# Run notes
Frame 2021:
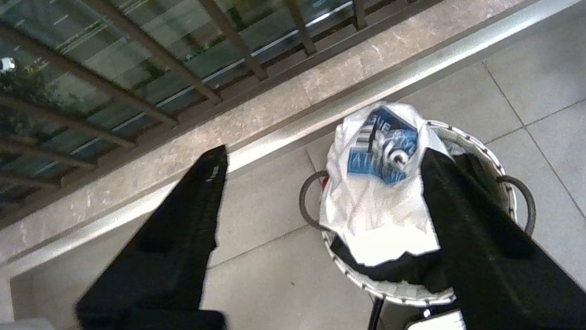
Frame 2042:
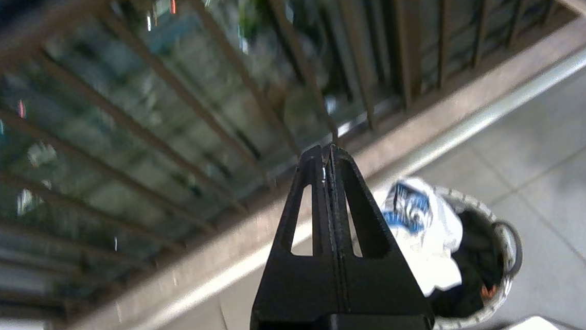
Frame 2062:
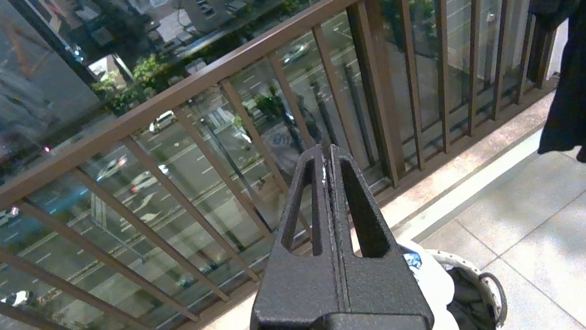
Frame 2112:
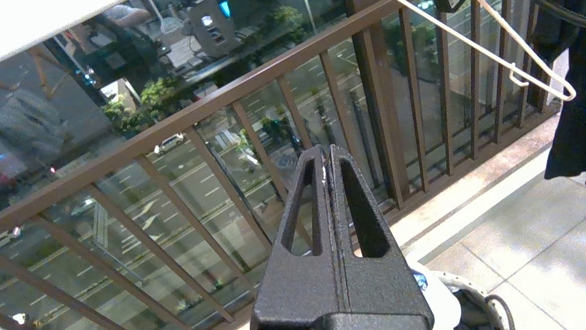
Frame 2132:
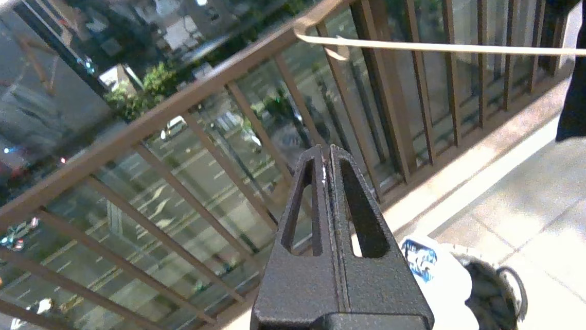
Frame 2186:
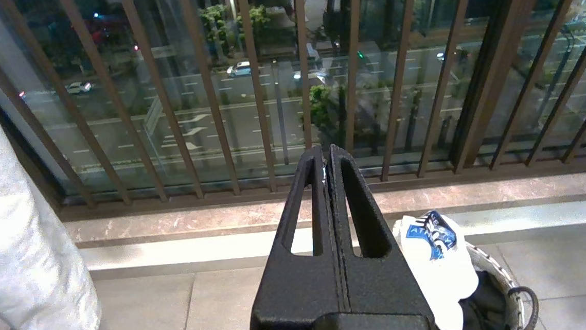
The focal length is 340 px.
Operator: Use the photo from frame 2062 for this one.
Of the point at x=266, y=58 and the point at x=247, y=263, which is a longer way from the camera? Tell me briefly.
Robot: The point at x=247, y=263 is deeper.
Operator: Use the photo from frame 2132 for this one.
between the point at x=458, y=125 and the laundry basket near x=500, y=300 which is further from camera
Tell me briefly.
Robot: That would be the point at x=458, y=125.
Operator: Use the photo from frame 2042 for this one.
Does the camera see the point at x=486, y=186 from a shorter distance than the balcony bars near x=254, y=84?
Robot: no
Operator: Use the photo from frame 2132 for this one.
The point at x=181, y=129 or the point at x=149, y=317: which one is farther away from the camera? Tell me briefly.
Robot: It would be the point at x=149, y=317.
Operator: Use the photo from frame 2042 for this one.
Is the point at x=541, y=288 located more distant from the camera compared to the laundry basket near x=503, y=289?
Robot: yes
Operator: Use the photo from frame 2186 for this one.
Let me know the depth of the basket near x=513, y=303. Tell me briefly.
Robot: It's about 80.7 centimetres away.
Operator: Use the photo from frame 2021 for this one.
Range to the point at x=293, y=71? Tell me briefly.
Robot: Its depth is about 85.5 centimetres.
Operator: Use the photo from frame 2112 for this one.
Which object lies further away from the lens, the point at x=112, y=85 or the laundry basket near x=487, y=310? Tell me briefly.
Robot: The laundry basket near x=487, y=310 is further away.
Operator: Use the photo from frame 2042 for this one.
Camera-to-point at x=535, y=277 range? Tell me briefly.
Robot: I'd say 110.9 centimetres.
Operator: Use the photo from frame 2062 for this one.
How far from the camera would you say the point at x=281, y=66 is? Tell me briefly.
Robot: 87.0 centimetres, roughly.
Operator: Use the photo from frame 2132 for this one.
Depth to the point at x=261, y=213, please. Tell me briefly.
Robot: Approximately 109.2 centimetres.
